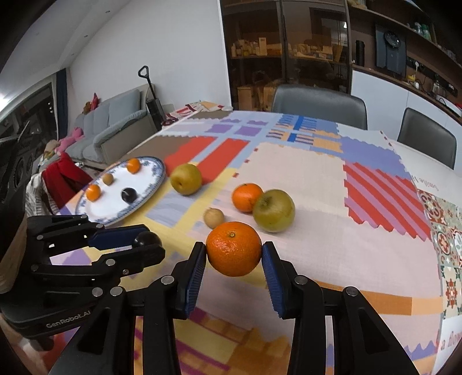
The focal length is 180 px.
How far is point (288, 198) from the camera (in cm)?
19.0
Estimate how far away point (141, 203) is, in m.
0.253
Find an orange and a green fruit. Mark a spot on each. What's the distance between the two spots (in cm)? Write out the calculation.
Orange: pixel (233, 245), depth ≈ 10.7 cm
Green fruit: pixel (273, 213), depth ≈ 18.5 cm
Offset in the image plane ≈ 4.4 cm
Depth offset = 18.5 − 10.7 = 7.8 cm
Distance = √(offset in the image plane² + depth offset²) = √(4.4² + 7.8²) = 9.0 cm
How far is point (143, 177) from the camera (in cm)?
33.0
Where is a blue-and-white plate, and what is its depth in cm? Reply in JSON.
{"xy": [109, 208], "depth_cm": 26.8}
